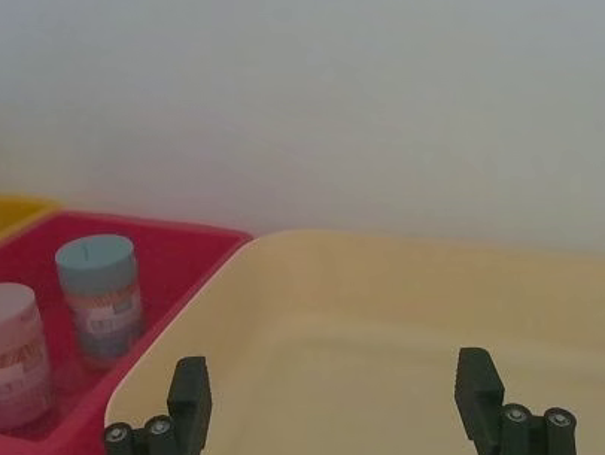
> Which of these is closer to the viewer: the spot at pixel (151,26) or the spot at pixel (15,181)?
spot at pixel (151,26)
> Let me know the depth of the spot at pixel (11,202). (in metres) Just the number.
0.50
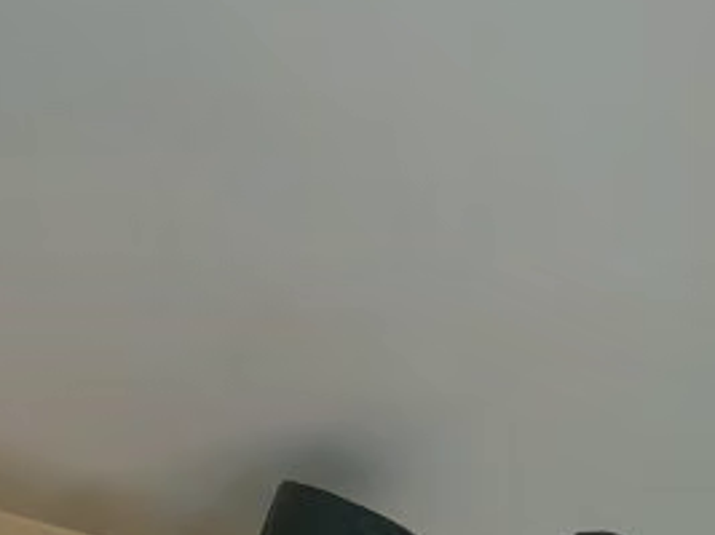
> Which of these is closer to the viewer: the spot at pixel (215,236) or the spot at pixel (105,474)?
spot at pixel (215,236)
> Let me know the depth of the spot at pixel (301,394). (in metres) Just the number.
0.30
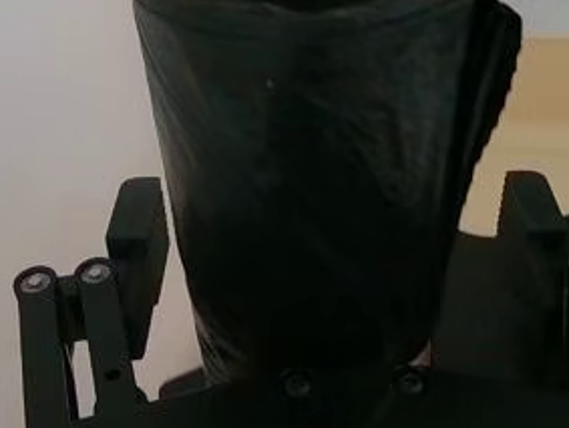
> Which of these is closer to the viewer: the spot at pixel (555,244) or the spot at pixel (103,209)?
spot at pixel (555,244)
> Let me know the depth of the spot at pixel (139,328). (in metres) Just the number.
0.16
